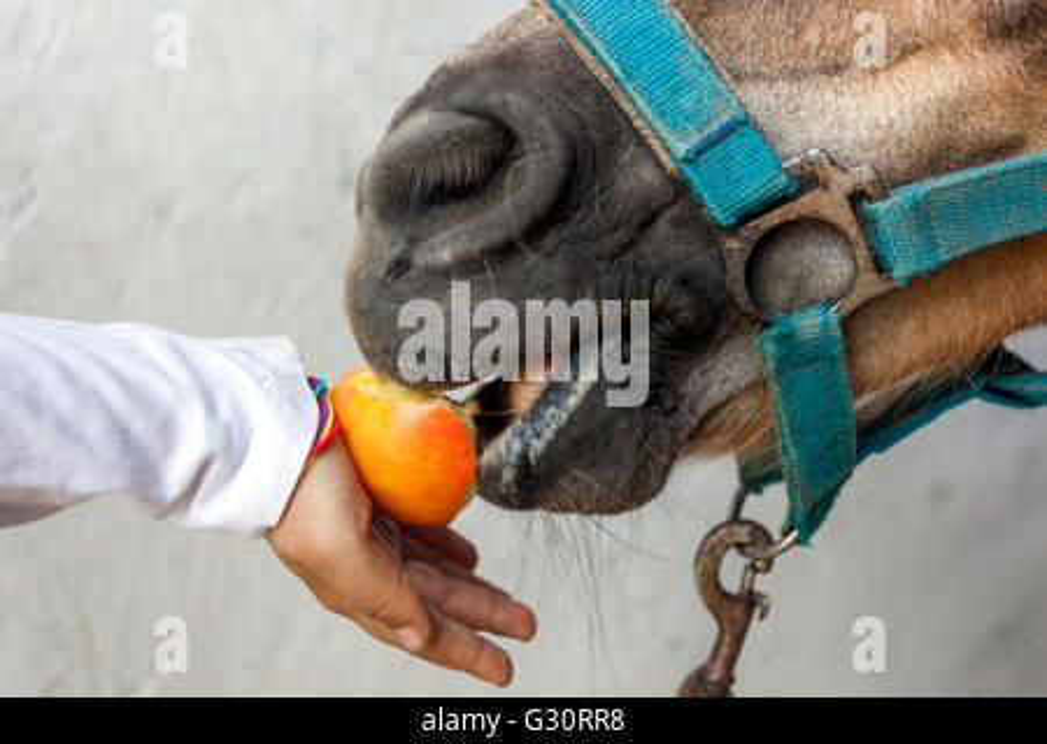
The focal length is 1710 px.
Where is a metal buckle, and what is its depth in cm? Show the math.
Position in the image: (822, 210)
Edge pixels: (729, 289), (882, 182)
Size in pixels = √((882 - 729)² + (289 - 182)²) = 187 px
Real size ≈ 6.5 cm
Depth = focal length × real size / size in pixels = 1710 × 6.5 / 187 = 59.4 cm
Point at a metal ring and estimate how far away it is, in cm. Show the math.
Position in the image: (761, 549)
Edge pixels: (734, 498), (780, 556)
Size in pixels = √((780 - 734)² + (556 - 498)²) = 74 px
Real size ≈ 3.0 cm
Depth = focal length × real size / size in pixels = 1710 × 3.0 / 74 = 69.3 cm
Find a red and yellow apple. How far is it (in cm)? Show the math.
Position in the image: (408, 447)
Edge pixels: (347, 373), (459, 510)
Size in pixels = √((459 - 347)² + (510 - 373)²) = 177 px
Real size ≈ 6.2 cm
Depth = focal length × real size / size in pixels = 1710 × 6.2 / 177 = 59.9 cm
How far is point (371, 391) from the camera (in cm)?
61.3
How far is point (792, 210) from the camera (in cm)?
59.6
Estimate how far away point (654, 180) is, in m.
0.592
